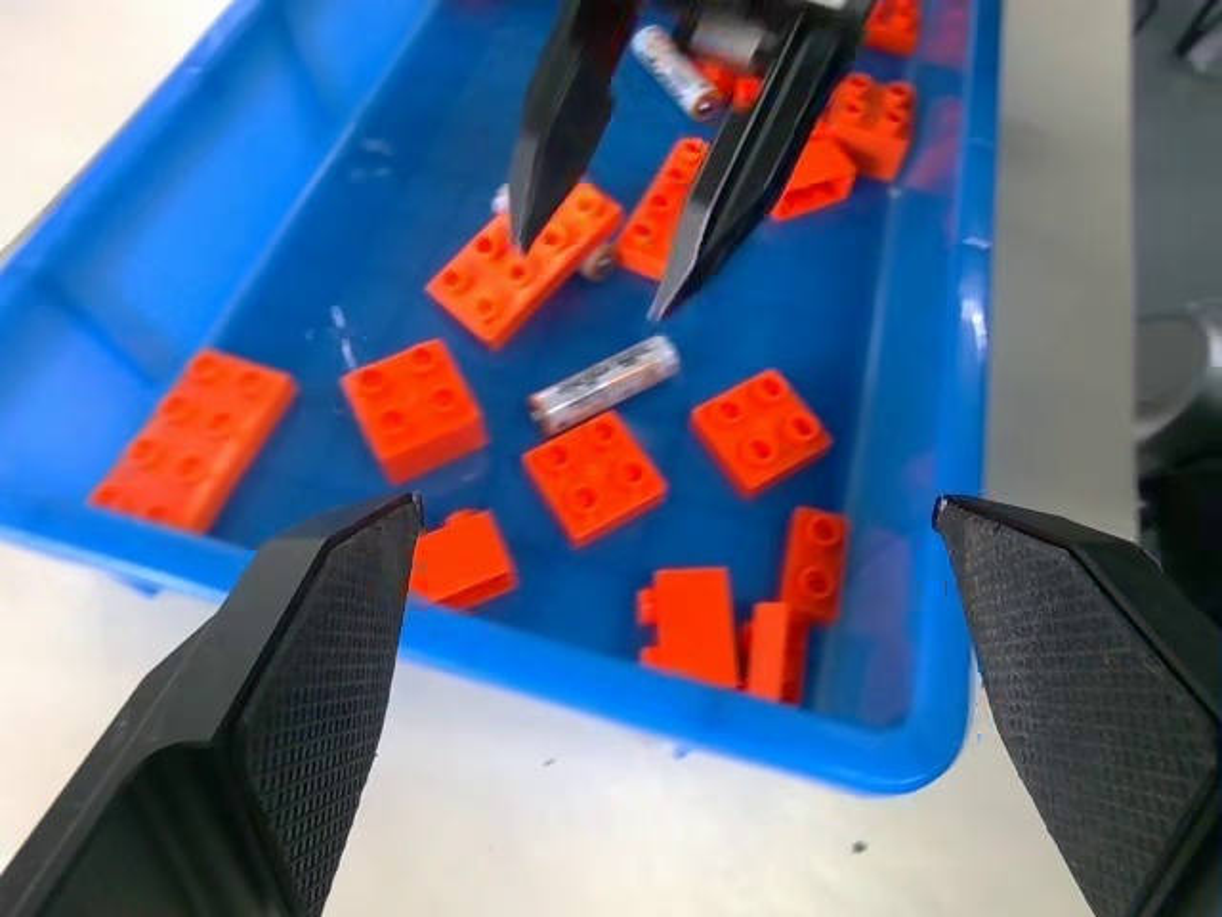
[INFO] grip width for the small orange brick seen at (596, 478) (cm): 3.0
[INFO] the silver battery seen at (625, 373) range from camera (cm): 22.3
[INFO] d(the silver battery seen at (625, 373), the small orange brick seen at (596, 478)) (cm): 3.5
